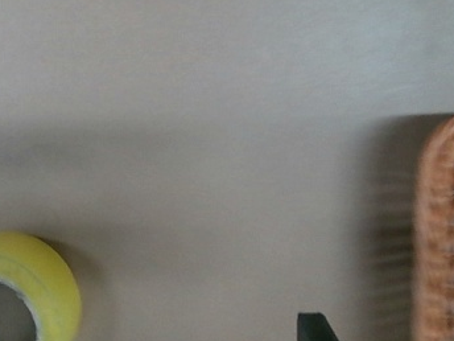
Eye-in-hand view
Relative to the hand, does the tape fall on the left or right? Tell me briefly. Confirmed: left.
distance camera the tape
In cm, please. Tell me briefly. Roughly 28.7cm.
